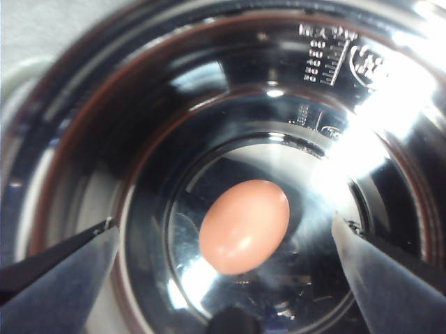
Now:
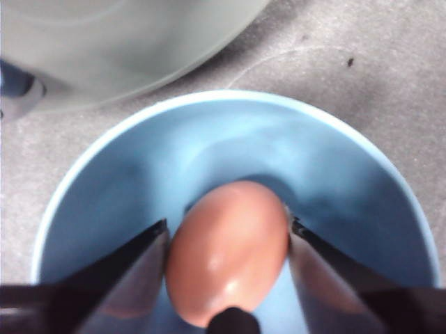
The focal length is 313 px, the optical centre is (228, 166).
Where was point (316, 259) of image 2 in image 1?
on the gripper
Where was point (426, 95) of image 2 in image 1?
out of view
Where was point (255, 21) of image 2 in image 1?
out of view
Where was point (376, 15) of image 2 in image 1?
out of view
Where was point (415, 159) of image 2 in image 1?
out of view
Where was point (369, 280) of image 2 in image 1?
on the gripper
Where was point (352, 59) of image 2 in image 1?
out of view
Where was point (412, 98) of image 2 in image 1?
out of view
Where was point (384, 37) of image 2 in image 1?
out of view
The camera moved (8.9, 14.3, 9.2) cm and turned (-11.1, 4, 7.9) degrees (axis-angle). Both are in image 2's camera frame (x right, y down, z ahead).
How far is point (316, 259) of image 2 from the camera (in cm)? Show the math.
In image 1: it moves with the camera, so can't triangulate
Depth ~ 9.9 cm
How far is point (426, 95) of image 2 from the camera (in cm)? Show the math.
In image 1: out of view, so can't triangulate
Depth ~ 14.2 cm
